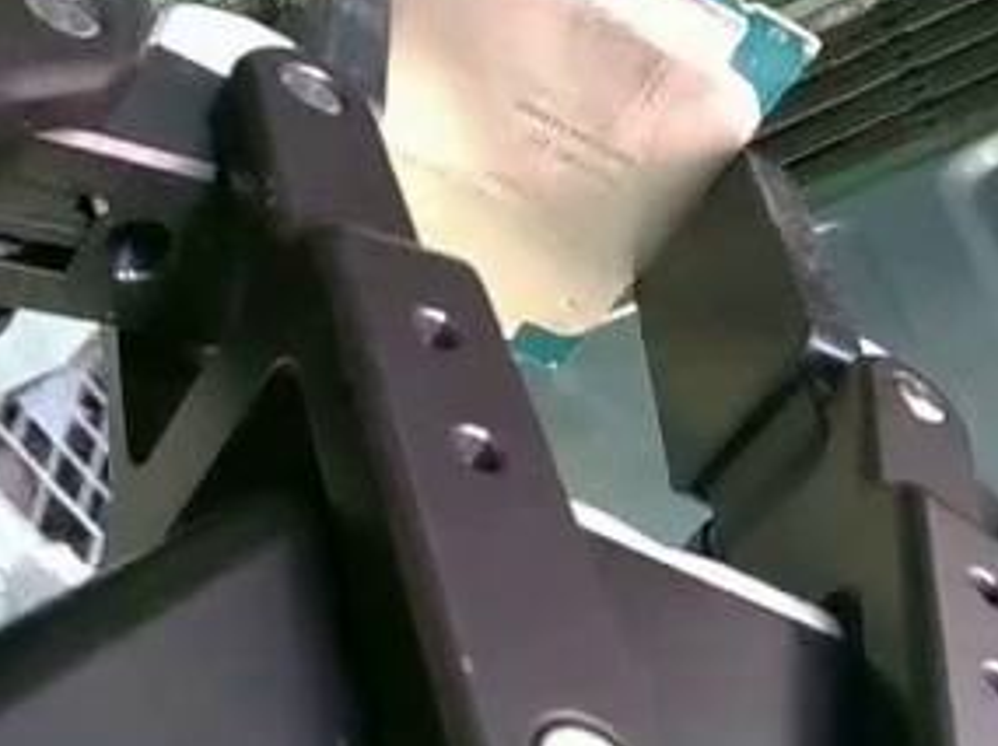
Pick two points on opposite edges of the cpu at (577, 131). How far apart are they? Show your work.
Actual size ≈ 3.8 cm
Edge pixels: (387, 17), (690, 199)
Size in pixels = √((690 − 387)² + (199 − 17)²) = 353 px
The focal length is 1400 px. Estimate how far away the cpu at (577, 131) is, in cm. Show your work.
Distance = focal length × actual size ÷ size in pixels = 1400 × 3.8 ÷ 353 = 15.1 cm
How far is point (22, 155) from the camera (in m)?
0.099
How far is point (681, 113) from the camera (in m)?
0.145
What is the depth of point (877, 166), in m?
0.356
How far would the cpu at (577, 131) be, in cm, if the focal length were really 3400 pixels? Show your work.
Distance = focal length × actual size ÷ size in pixels = 3400 × 3.8 ÷ 353 = 36.6 cm
